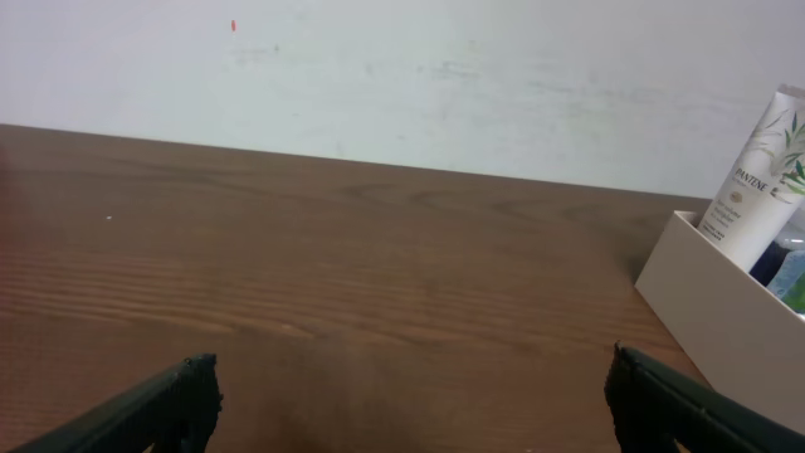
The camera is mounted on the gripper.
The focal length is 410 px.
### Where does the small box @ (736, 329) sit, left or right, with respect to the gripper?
I'm going with right.

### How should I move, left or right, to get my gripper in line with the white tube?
Right!

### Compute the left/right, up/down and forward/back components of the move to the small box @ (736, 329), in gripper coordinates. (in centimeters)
Shift 24.7cm right, 12.8cm down and 16.7cm forward.

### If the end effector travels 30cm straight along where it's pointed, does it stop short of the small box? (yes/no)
no

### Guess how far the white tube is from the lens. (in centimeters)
That's 30.9cm.

